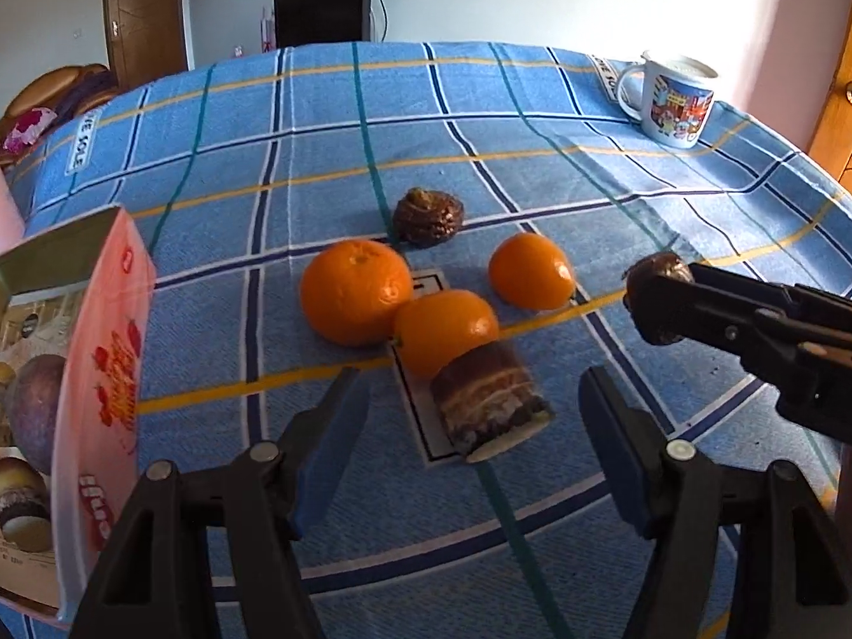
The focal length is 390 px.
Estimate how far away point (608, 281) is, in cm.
20.0
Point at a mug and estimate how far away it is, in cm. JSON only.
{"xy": [676, 98], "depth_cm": 34.4}
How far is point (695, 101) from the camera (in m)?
0.338
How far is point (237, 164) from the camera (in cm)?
25.6
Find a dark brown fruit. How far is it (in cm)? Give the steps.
Position in the image: (429, 216)
Endpoints: (394, 213), (462, 223)
Span in the image = √((462 − 394)² + (223 − 213)²) = 69 px
Real span ≈ 3.7 cm
Distance = focal length × real span / span in the image = 390 × 3.7 / 69 = 20.9 cm
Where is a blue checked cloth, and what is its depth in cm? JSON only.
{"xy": [246, 164], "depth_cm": 25.7}
